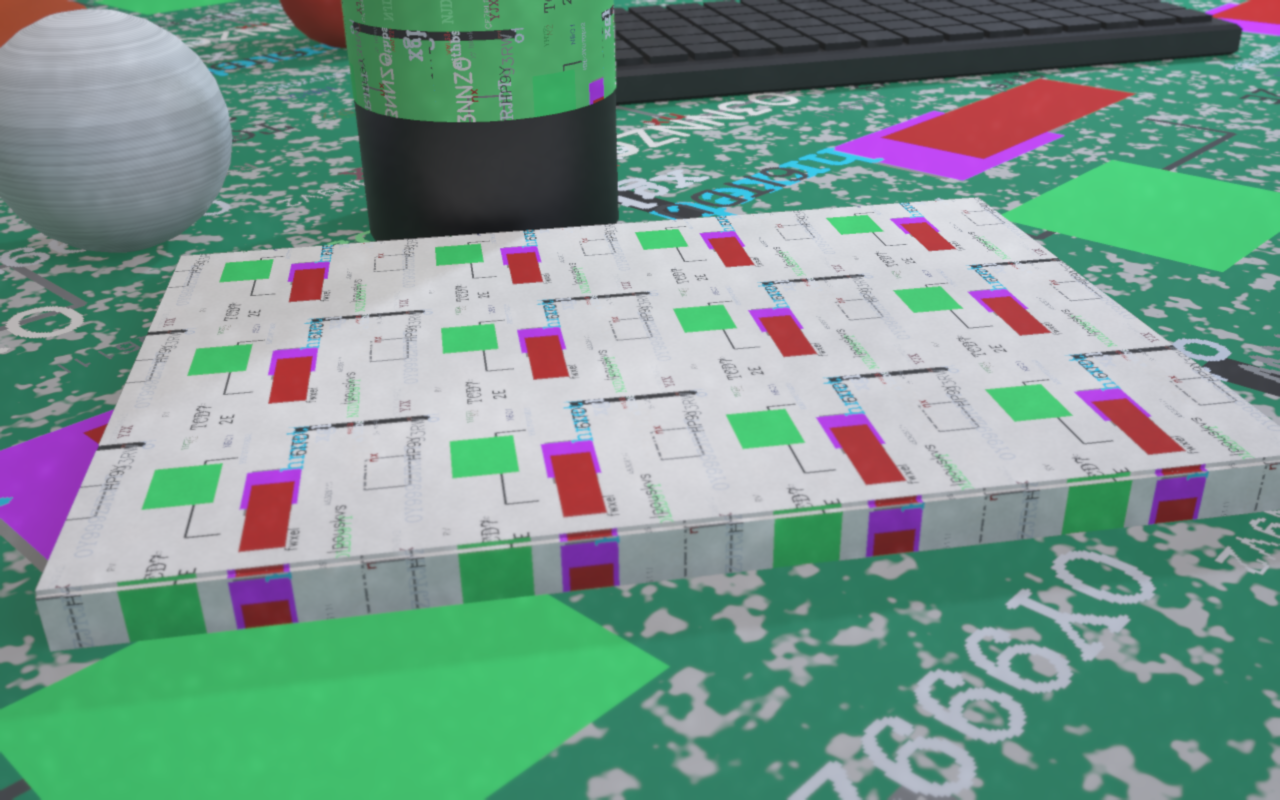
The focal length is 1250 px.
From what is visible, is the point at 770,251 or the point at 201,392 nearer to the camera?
the point at 201,392

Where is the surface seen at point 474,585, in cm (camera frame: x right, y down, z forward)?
(-2.8, 3.1, 20.8)

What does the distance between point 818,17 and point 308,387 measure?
0.393 meters

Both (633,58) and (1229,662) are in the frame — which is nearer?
(1229,662)

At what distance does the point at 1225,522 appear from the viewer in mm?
227

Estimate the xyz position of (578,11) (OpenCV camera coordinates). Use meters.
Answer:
(-0.016, -0.103, 0.331)

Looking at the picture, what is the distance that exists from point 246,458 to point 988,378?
0.482 feet

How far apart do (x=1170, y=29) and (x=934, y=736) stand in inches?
18.51

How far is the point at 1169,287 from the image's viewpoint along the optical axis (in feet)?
1.068

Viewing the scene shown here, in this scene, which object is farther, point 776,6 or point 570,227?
point 776,6

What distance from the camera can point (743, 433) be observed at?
0.237m

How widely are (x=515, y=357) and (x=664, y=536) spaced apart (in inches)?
2.89

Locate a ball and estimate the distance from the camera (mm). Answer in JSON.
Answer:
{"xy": [109, 131], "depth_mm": 322}

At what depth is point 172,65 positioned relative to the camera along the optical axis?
33.5cm

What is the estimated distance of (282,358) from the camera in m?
0.270

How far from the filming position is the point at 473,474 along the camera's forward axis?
0.225 metres

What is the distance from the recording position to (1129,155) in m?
0.431

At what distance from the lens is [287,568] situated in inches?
7.93
